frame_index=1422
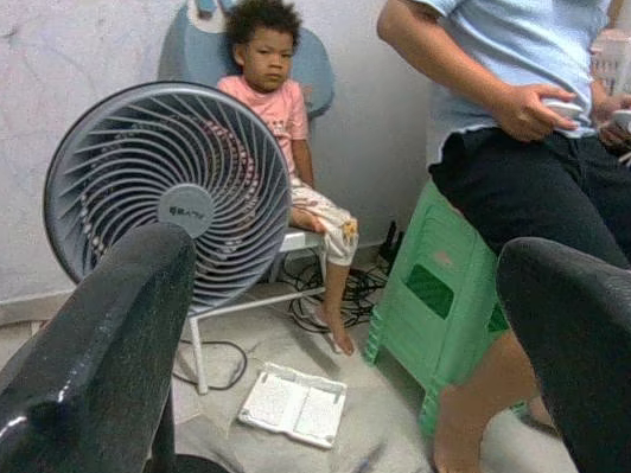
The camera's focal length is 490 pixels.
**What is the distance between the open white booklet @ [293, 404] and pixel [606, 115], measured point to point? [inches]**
38.8

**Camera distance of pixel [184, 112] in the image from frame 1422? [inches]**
20.2

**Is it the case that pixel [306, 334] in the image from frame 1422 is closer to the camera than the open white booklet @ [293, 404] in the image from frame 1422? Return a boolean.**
false

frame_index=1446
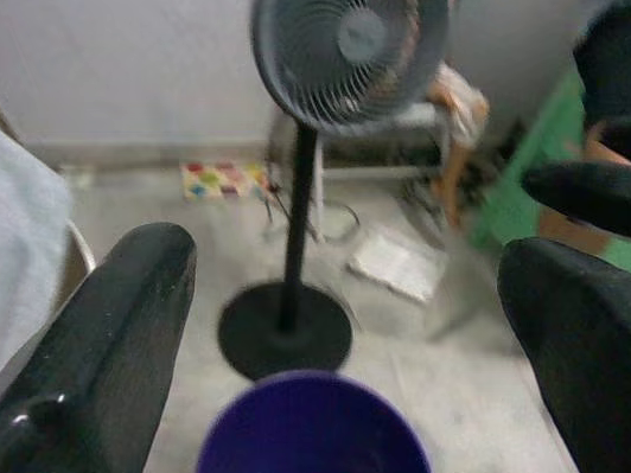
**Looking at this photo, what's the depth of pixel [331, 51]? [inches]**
24.1

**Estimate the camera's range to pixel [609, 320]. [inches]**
2.7

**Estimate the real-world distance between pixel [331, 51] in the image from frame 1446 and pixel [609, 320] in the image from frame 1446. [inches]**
23.5

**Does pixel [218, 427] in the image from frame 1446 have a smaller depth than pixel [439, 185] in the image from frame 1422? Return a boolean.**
true

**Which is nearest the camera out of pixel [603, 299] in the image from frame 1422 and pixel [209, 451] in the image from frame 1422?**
pixel [603, 299] in the image from frame 1422

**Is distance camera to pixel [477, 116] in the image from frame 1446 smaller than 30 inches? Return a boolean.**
false

